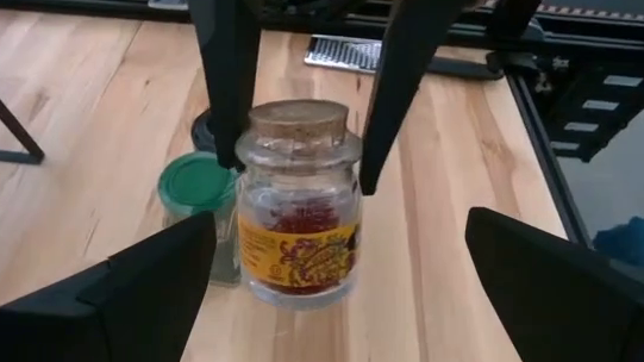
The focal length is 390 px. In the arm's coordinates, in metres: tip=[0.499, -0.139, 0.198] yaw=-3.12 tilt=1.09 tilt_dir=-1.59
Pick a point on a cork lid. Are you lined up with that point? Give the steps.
Cork lid: pixel (299, 119)
Spot straight below the gripper: (340, 234)
Gap right in the image ≈ -0.014 m
Gap up in the image ≈ 0.020 m
Image right, in the arm's axes = (cos(yaw), sin(yaw)) = (cos(-3.12), sin(-3.12)) = (-1.000, -0.022)
Image up, in the arm's axes = (-sin(yaw), cos(yaw)) = (0.022, -1.000)
Move = gap right × image right + gap up × image up = -0.014 × (-1.000, -0.022) + 0.020 × (0.022, -1.000) = (0.014, -0.020) m
New position = tip + move = (0.499, -0.139) + (0.014, -0.020) = (0.513, -0.159) m
Length of the move = √(0.014² + (-0.020)²) = 0.024 m
Lined up (within 0.02 m)? 0.024 ≥ 0.02, so no
